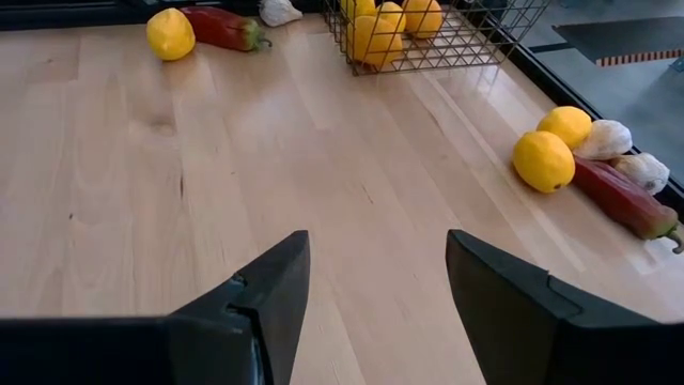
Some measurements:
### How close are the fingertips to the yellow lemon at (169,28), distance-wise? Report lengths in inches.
Approximately 16.1 inches.

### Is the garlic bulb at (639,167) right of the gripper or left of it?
Right.

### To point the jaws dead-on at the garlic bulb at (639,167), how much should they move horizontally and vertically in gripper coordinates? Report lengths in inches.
Right by 11.9 inches; down by 1.8 inches.

